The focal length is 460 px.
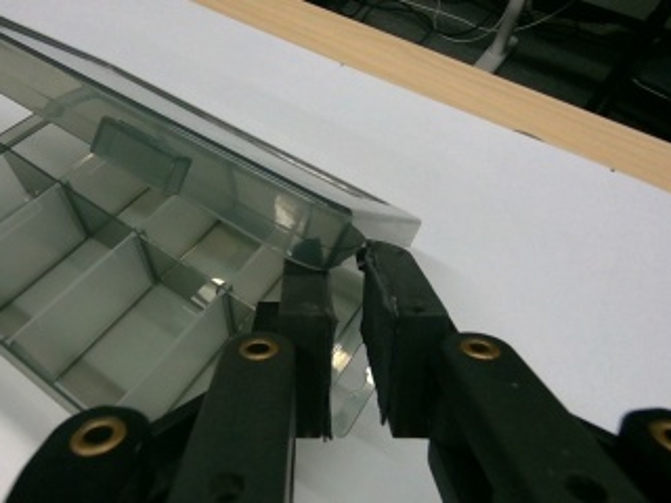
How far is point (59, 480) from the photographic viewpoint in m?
0.049

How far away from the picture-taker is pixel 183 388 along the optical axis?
0.189 meters

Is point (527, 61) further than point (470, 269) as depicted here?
Yes

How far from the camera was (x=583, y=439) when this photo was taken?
5.6 centimetres

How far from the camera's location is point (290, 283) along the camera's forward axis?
9.0 centimetres

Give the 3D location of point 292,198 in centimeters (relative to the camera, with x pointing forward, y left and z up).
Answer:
(9.6, 0.9, 1.1)

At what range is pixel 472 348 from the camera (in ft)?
0.242

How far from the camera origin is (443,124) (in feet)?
1.034

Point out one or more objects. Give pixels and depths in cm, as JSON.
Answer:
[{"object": "organizer lid", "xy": [208, 179], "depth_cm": 10.8}]

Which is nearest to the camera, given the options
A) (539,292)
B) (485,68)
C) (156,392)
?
(156,392)

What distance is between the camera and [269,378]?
0.212ft

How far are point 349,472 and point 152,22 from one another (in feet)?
1.187

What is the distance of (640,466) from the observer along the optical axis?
5.8cm

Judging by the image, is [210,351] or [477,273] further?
[477,273]

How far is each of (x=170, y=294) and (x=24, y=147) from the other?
0.361 ft

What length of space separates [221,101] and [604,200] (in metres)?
0.254

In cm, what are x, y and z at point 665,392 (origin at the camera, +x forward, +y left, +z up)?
(22.0, -15.2, -6.6)

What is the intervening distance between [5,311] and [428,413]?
21.0cm
